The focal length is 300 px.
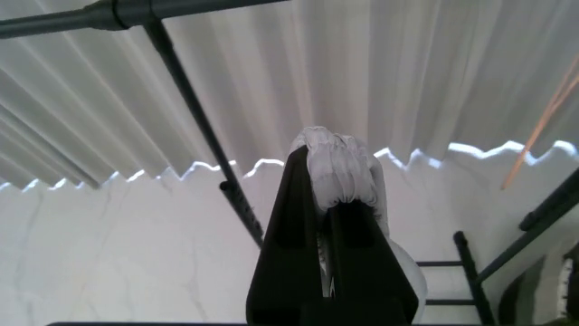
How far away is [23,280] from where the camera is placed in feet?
4.723

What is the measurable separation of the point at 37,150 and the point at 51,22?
156.2 cm

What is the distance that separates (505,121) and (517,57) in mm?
331

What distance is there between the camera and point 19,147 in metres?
1.506

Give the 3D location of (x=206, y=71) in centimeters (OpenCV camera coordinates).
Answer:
(-31.9, -36.4, 113.8)

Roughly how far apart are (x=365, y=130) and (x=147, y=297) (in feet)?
4.099

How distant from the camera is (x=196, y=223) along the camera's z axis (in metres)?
1.479

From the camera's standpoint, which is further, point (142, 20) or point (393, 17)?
point (393, 17)

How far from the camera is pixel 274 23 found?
39.06 inches

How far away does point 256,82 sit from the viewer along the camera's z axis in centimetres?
119.0

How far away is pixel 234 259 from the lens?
133.7cm

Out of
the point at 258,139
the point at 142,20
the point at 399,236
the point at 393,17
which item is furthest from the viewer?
the point at 258,139

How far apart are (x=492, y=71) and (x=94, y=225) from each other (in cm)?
201.1

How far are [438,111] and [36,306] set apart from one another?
202.9 centimetres

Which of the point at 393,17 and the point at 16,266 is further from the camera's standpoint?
the point at 16,266

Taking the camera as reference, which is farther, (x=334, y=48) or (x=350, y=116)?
(x=350, y=116)

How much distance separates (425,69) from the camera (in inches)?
42.61

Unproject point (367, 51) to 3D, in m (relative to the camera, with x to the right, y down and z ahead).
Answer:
(0.286, -0.409, 1.052)

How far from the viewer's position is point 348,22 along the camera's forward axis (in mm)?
975

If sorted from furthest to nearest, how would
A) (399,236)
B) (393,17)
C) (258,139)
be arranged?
(258,139) → (399,236) → (393,17)

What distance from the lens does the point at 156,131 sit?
144.4cm

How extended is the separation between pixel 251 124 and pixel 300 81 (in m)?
0.345

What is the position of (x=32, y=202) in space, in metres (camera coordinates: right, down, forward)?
(-1.537, 0.227, 1.729)
